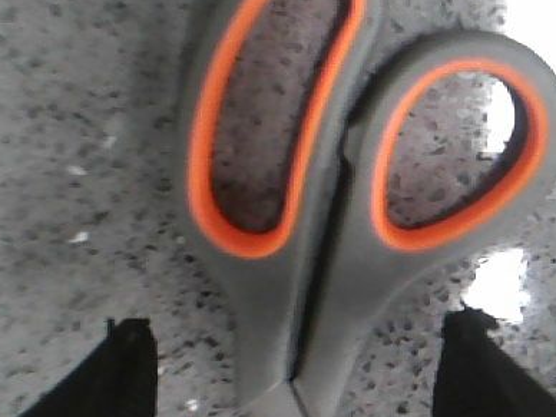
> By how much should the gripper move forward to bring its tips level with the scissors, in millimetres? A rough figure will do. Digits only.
40
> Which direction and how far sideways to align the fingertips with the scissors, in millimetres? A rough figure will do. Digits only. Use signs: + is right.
3
